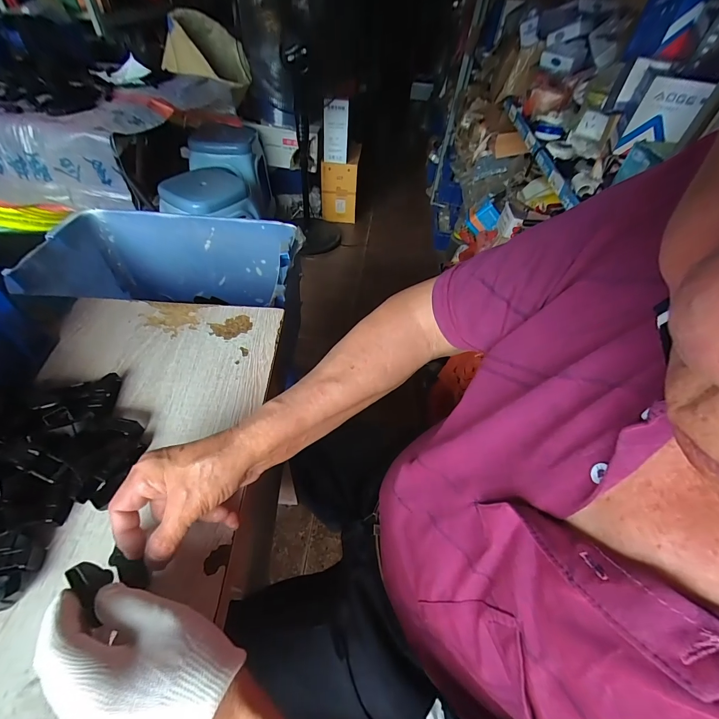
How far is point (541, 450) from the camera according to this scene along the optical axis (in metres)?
0.220

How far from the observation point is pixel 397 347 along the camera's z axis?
33.6cm

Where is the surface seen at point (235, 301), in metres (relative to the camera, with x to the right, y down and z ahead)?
(-0.341, -0.157, 0.943)

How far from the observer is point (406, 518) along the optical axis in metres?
0.335

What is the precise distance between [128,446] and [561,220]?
452 mm

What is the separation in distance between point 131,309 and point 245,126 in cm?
144.7

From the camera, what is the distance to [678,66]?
54.7 centimetres

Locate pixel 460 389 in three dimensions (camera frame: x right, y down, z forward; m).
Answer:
(0.210, 0.065, 0.718)

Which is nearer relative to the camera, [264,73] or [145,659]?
[145,659]

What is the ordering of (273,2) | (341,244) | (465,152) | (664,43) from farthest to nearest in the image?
1. (341,244)
2. (465,152)
3. (273,2)
4. (664,43)

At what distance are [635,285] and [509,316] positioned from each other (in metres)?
0.087

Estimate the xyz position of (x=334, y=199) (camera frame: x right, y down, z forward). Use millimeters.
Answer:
(-160, -988, 2158)

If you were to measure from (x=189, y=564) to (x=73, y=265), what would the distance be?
741 millimetres

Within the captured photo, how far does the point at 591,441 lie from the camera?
19.3 cm

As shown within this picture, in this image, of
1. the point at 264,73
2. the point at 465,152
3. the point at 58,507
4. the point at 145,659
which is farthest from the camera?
the point at 465,152

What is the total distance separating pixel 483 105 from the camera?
179.1cm

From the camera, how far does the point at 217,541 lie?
0.316 metres

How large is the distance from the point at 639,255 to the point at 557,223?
0.240 feet

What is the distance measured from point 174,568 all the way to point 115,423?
166mm

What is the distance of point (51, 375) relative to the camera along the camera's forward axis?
41.9cm

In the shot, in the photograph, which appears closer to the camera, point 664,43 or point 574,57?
point 664,43

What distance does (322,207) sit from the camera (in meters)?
2.220

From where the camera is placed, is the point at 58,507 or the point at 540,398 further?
the point at 58,507
